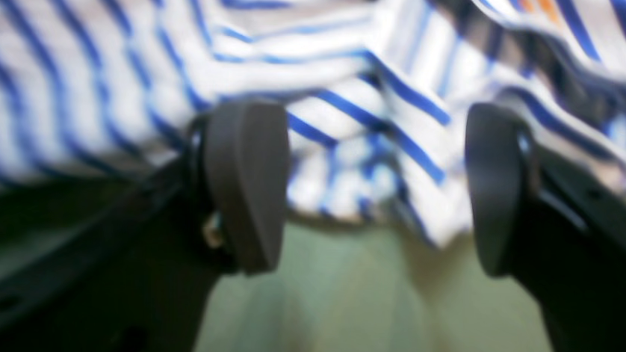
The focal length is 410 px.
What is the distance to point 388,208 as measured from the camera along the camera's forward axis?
17.1 cm

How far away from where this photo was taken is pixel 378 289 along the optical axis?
17.8 centimetres

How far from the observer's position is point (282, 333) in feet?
0.599

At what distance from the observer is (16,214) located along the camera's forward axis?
20.5 centimetres

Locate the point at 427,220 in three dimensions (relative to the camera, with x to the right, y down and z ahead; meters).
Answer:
(0.043, 0.017, 0.149)

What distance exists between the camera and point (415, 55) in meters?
0.165

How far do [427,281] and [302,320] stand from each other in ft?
0.186

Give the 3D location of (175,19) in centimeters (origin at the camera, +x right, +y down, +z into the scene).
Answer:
(-5.8, -6.7, 18.3)

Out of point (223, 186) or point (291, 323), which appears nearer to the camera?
point (223, 186)

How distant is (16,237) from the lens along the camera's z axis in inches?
8.03

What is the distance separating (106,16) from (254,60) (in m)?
0.066

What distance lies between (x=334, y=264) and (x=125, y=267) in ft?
0.397

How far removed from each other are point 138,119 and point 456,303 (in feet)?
0.499

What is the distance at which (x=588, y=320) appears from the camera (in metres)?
0.065

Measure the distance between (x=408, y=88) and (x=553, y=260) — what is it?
95mm

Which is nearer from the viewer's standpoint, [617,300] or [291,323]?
[617,300]

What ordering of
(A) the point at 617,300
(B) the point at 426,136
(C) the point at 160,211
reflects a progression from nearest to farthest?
(A) the point at 617,300, (C) the point at 160,211, (B) the point at 426,136

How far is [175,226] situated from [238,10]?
0.418ft

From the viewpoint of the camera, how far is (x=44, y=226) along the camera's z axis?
203 mm

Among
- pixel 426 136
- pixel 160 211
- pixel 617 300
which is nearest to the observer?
pixel 617 300

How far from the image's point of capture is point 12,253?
203 mm

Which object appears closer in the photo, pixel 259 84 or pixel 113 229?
pixel 113 229

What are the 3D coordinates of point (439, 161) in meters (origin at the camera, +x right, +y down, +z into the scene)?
(0.048, -0.006, 0.150)
